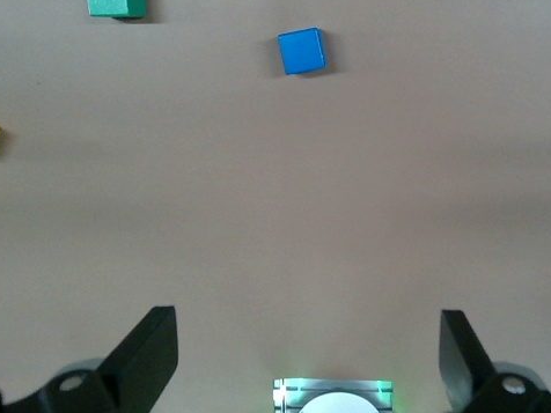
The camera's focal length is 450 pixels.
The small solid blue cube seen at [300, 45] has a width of 0.05 m.
